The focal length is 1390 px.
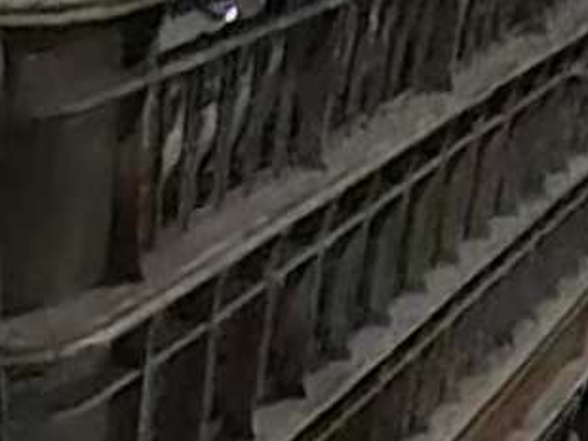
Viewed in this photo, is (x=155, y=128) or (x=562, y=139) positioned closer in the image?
(x=155, y=128)

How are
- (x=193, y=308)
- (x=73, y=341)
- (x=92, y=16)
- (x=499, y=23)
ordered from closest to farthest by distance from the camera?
(x=92, y=16) → (x=73, y=341) → (x=193, y=308) → (x=499, y=23)

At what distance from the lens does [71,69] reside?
317 millimetres

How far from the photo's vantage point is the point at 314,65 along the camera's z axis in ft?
1.37

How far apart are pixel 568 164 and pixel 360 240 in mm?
225

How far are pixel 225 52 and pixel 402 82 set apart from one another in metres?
0.12

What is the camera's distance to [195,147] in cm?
38.3

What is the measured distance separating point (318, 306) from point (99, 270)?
0.461 feet

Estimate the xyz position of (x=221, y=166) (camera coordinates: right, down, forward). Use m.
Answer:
(-0.021, -0.016, 0.406)

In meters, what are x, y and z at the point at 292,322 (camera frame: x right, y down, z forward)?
(-0.001, 0.034, 0.460)

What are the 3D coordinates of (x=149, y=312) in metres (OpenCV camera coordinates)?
(-0.037, 0.024, 0.358)

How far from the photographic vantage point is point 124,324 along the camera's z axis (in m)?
0.35

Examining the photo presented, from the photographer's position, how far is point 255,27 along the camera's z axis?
0.37 meters

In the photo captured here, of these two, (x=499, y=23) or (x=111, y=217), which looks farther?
(x=499, y=23)

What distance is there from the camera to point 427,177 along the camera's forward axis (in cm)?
51.8

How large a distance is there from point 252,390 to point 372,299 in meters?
0.08

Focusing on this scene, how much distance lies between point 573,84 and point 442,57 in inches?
5.94

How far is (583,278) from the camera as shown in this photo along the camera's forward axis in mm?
772

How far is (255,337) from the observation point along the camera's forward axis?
435mm

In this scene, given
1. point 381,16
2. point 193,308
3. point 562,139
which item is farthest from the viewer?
point 562,139

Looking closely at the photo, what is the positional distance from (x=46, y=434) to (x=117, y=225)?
2.35 inches

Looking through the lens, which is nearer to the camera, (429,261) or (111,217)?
(111,217)

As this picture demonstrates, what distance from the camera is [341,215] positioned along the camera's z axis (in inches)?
17.83
